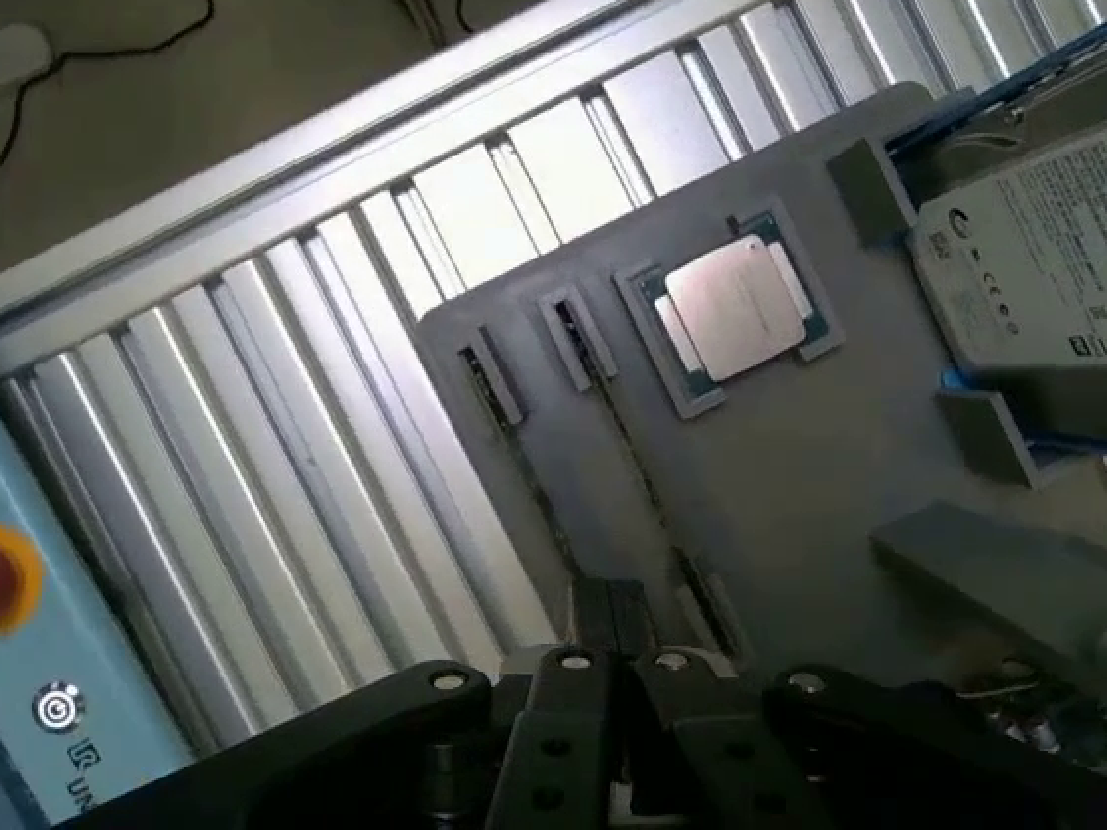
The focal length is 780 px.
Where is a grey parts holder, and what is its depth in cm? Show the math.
Location: (797, 454)
Edges: (525, 563), (948, 365)
Size in pixels = sqrt((948 - 525)^2 + (563 - 365)^2) = 467 px
True size: about 17.2 cm
Depth = focal length * true size / size in pixels = 780 * 17.2 / 467 = 28.7 cm
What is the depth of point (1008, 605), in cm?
19.8
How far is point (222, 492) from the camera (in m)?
0.29
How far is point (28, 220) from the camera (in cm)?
115.5
